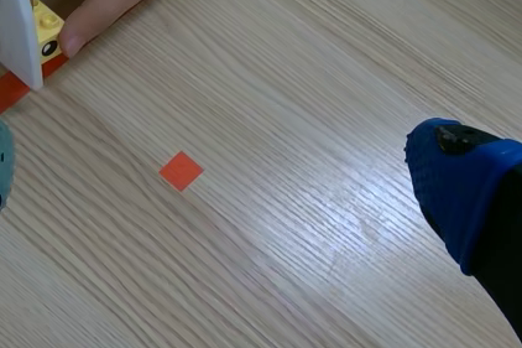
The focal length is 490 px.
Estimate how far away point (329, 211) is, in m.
0.314
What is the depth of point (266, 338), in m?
0.275
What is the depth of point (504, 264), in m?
0.083
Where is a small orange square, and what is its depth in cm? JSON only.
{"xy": [182, 169], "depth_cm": 30.9}
